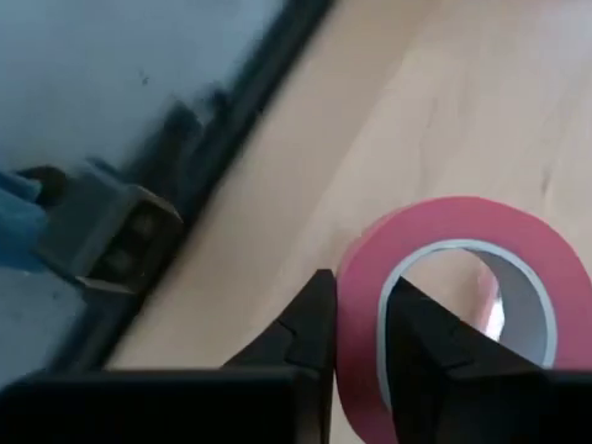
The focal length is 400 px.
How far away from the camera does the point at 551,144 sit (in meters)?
0.207

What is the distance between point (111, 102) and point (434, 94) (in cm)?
18.4

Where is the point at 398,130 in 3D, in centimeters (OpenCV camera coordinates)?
(5.7, -5.0, 21.7)

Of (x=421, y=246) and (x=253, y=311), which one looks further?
(x=253, y=311)

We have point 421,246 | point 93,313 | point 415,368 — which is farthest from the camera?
point 93,313

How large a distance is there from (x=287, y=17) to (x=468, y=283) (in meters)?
0.180

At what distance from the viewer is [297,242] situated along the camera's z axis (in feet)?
0.687

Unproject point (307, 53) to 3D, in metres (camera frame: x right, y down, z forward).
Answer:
(0.007, -0.097, 0.231)

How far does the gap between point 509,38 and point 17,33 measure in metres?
0.294

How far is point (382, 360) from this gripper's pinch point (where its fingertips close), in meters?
0.024

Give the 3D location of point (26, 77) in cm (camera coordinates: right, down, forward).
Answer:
(-15.9, -8.6, 24.5)

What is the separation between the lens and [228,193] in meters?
0.218

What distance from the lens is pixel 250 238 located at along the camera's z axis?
21.2 centimetres

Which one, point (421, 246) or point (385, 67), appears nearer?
point (421, 246)

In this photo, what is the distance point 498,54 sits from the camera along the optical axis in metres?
0.220

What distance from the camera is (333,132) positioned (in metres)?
0.220

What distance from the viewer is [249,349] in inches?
2.58

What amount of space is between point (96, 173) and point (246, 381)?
0.509ft

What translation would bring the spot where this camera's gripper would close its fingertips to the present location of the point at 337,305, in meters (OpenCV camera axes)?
(-0.008, 0.000, -0.019)

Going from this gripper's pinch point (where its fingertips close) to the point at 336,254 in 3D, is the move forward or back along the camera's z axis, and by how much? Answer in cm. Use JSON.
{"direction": "forward", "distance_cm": 9.8}

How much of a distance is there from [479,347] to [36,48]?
291 millimetres

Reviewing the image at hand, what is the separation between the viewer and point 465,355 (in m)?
0.061

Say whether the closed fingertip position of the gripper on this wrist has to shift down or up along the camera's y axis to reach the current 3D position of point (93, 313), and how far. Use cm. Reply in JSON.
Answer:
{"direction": "down", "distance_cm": 2.7}

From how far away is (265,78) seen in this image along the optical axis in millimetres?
228

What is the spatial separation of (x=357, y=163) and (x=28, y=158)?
18.4 centimetres

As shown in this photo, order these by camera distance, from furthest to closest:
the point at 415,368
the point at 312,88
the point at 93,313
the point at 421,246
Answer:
the point at 312,88 > the point at 93,313 > the point at 421,246 > the point at 415,368

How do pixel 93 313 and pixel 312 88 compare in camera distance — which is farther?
pixel 312 88
